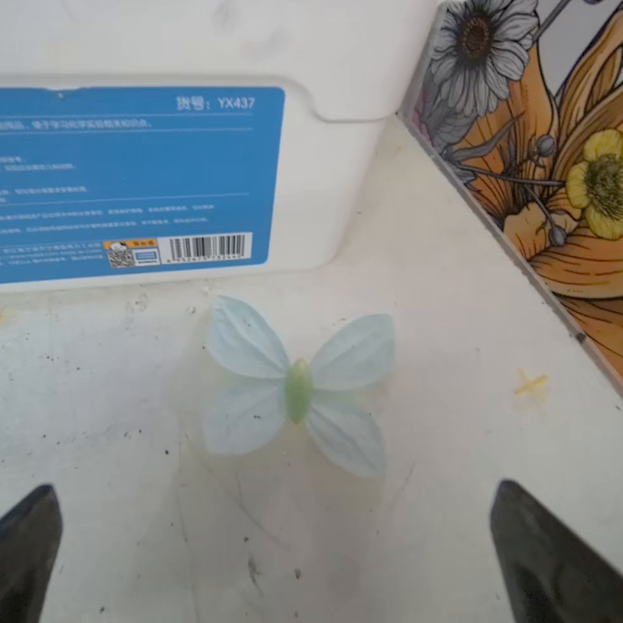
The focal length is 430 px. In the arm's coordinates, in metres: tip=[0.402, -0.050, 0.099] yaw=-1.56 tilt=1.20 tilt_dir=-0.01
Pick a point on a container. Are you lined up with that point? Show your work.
Container: at (18, 74)
Where the gripper would land if lowered straight down: (259, 575)
Gap right in the picture ≈ -0.086 m
Gap up in the picture ≈ 0.106 m
Picture right, in the arm's axes = (cos(yaw), sin(yaw)) = (cos(-1.56), sin(-1.56)) = (0.011, -1.000)
Picture up, in the arm's axes = (-sin(yaw), cos(yaw)) = (1.000, 0.011)
Move = gap right * picture right + gap up * picture up = -0.086 * (0.011, -1.000) + 0.106 * (1.000, 0.011) = (0.105, 0.087) m
Target = tip + move = (0.402, -0.050) + (0.105, 0.087) = (0.507, 0.037) m
Length of the move = sqrt(0.105^2 + 0.087^2) = 0.136 m
Lined up (within 0.02 m)? 0.136 >= 0.02, so no
